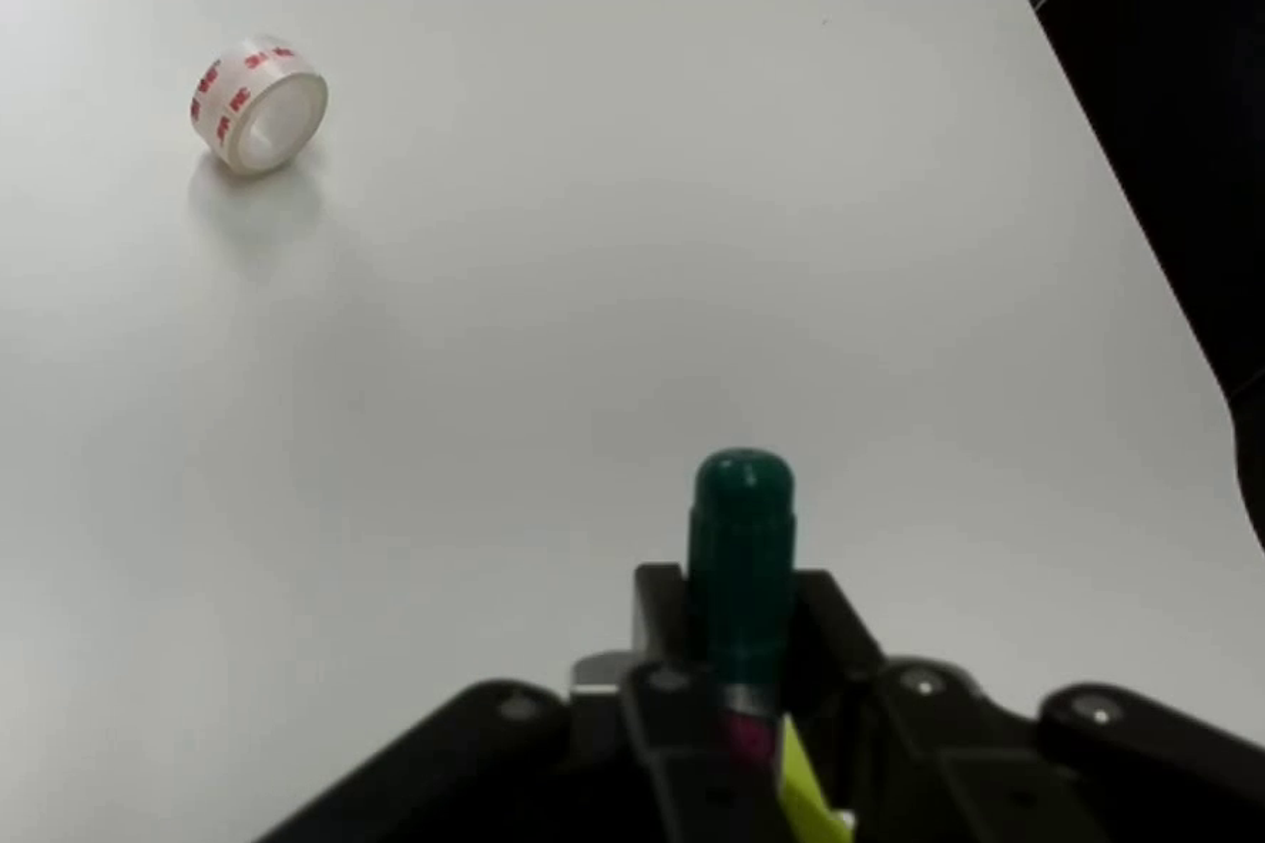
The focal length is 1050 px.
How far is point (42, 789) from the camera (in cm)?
24.9
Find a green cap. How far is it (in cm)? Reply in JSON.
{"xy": [740, 531], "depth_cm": 15.8}
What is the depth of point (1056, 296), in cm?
55.5
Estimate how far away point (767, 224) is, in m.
0.480
